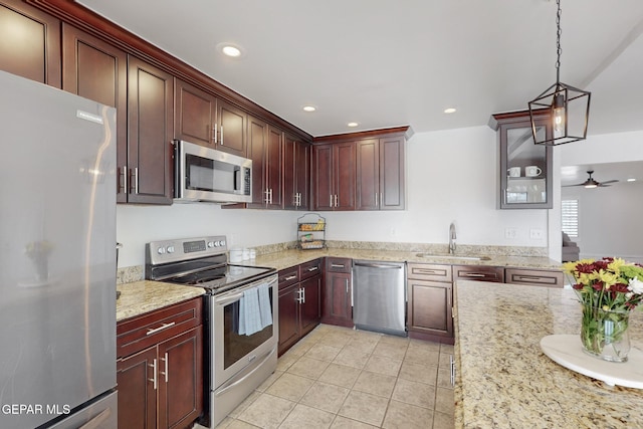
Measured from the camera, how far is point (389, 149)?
12.0ft

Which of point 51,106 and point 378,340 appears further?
point 378,340

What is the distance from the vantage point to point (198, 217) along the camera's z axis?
8.71ft

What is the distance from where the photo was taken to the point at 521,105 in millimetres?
2900

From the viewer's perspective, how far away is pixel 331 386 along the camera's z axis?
7.85 ft

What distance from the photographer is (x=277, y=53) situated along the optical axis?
1.99 metres

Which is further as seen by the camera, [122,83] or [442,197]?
[442,197]

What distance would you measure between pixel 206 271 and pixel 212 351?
77 centimetres

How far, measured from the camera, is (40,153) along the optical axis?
1.02 m

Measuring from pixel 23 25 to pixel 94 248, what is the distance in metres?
1.07

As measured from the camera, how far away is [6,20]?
1253 mm

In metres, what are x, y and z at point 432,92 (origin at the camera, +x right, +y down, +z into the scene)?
(0.99, -1.08, 2.62)

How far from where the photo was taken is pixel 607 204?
28.6ft

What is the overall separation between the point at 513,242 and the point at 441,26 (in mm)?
2727

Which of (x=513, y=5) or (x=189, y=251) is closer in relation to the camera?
(x=513, y=5)

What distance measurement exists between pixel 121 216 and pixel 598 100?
4.16 metres

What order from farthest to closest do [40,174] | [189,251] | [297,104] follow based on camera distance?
[297,104] > [189,251] > [40,174]

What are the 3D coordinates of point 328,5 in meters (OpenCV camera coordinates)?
(0.03, -1.09, 1.53)

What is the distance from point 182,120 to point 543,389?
2369 mm

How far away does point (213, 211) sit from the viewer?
2.83 m

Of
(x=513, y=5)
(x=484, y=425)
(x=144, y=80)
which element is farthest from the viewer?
(x=144, y=80)

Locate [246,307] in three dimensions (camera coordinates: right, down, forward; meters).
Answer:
(-0.54, 0.68, 2.13)

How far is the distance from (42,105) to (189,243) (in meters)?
1.58
